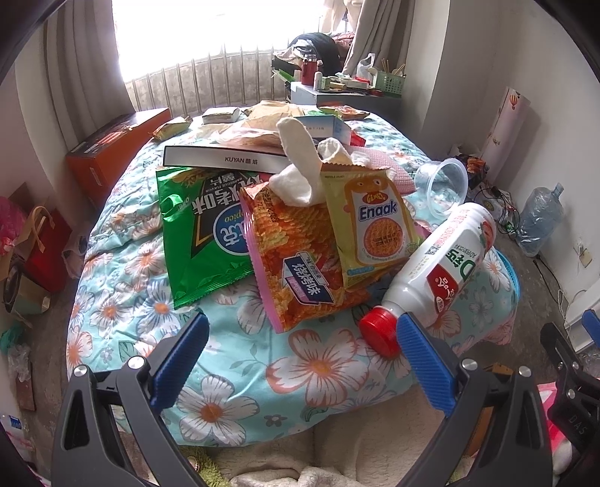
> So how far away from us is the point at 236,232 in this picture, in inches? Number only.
8.6
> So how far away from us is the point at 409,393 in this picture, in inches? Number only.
7.8
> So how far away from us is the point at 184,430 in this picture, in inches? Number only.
5.0
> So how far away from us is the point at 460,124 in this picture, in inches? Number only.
45.1
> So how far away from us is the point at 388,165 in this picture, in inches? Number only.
10.5
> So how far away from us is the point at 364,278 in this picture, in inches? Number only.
7.7
